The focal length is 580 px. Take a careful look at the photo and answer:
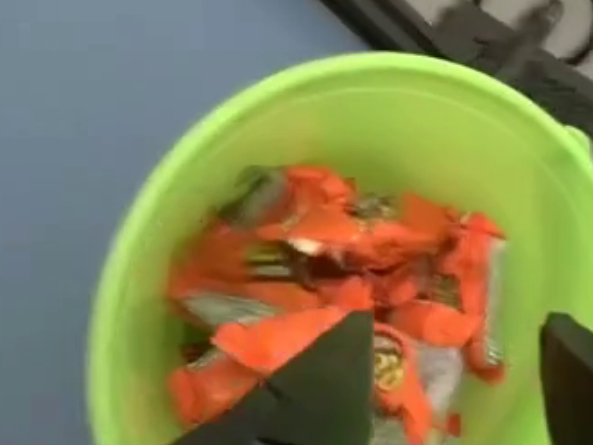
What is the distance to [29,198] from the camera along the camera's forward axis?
0.23 m

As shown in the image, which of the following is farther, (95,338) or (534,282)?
(534,282)

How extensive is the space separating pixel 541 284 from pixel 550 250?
0.042 ft

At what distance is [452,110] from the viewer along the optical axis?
0.536ft

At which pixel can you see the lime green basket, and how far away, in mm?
(369,85), 156 mm

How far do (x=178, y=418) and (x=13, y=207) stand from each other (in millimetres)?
110

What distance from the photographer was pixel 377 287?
198mm

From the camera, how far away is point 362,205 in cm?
20.6

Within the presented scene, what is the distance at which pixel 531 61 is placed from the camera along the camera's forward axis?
0.833ft

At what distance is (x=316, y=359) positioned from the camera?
8.2 centimetres

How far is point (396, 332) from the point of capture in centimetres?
18.7

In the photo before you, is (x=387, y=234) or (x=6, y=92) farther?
(x=6, y=92)

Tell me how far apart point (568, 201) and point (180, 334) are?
13.2 centimetres

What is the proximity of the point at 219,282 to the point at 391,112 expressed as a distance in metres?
0.08

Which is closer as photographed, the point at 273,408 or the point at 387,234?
the point at 273,408

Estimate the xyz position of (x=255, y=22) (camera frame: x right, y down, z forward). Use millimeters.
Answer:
(-16, -87, 261)

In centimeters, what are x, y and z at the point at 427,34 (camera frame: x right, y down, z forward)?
(6.0, -8.5, 25.8)

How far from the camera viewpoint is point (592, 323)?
163 mm
